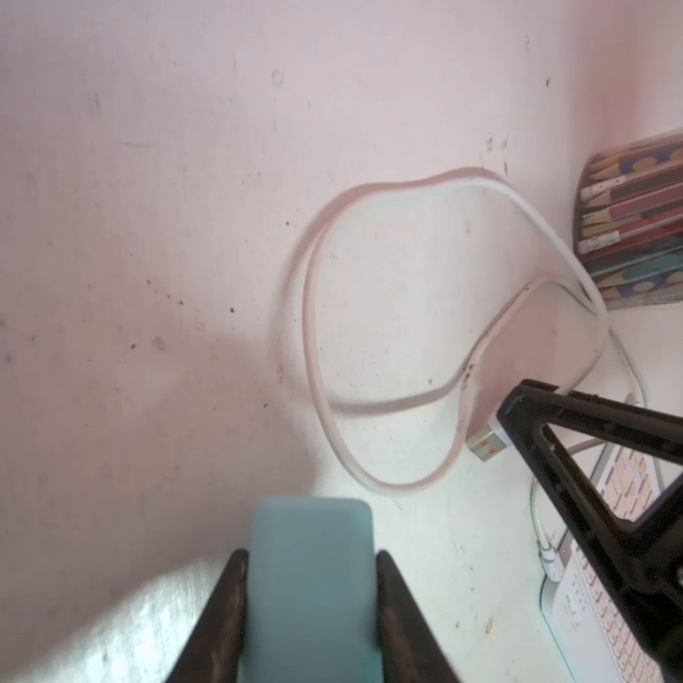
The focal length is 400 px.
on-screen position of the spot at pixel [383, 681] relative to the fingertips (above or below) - below
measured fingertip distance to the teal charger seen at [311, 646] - 0.02m
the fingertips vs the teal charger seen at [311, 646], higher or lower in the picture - higher
